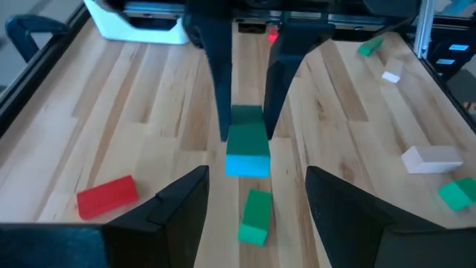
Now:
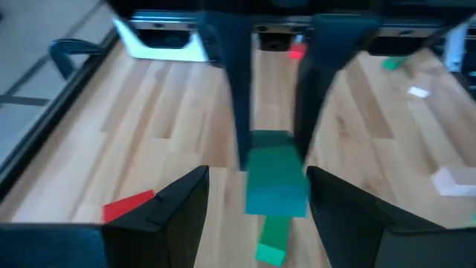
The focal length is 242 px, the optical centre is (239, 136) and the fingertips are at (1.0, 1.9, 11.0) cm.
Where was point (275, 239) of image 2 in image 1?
[258, 219]
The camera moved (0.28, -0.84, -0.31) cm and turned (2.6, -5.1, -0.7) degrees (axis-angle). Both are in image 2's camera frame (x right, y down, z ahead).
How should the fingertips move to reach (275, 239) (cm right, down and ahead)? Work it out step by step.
Match in image 1: (258, 219)
Lens distortion: small
With the camera's turn undone = (258, 219) rotated by (-2.6, 5.1, 0.7) degrees = (279, 233)
Disparity in y = 233 - 239 = -6 px, too small to triangulate
Depth ≈ 26.4 cm
Right of the camera = (x - centre x) · depth / focal length = (275 - 239) · 26.4 / 242 = 3.9 cm
Down from the camera = (y - centre y) · depth / focal length = (239 - 136) · 26.4 / 242 = 11.2 cm
From the fingertips = (right, down, depth) - fingertips = (3.9, 11.2, 26.4) - (1.0, 1.9, 11.0) = (2.9, 9.3, 15.4) cm
Is that point where the fingertips would close? no
